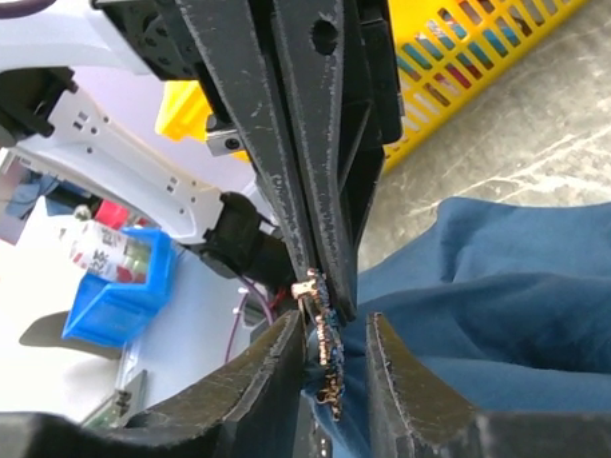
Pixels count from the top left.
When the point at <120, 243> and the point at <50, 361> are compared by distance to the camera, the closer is the point at <120, 243>.
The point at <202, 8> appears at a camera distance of 147 mm.
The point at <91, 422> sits 962 mm from the camera.
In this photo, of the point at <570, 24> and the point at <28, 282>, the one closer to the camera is the point at <570, 24>.
